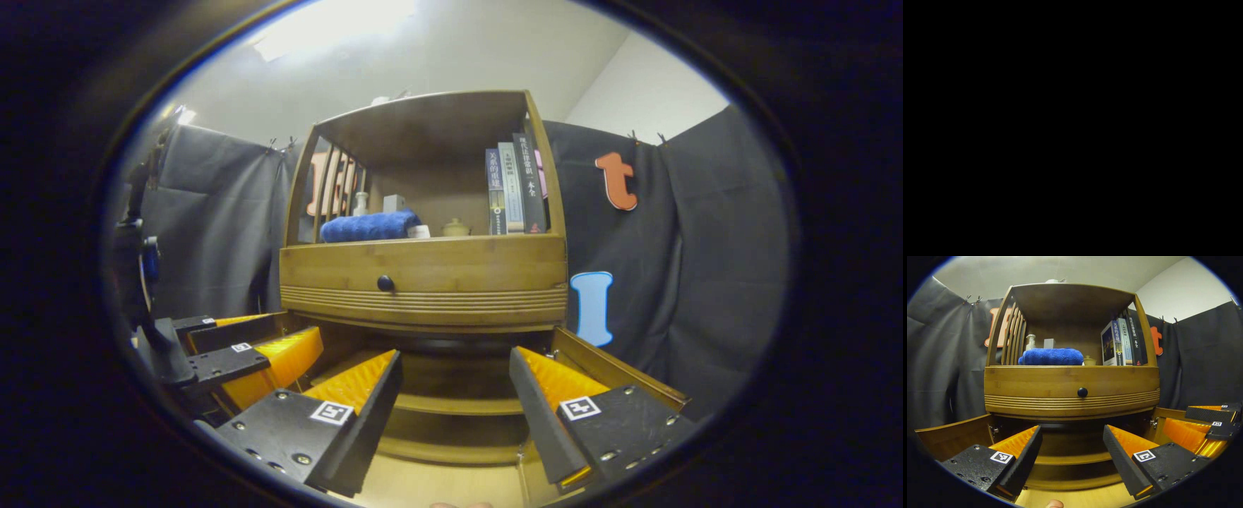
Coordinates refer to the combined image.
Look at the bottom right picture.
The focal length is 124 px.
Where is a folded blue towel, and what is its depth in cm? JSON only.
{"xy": [1050, 356], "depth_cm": 33.5}
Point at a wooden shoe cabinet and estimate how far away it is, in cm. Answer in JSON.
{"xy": [1072, 384], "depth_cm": 30.0}
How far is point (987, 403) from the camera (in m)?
0.270
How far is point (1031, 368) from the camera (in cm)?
29.6
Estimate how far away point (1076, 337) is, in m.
0.696
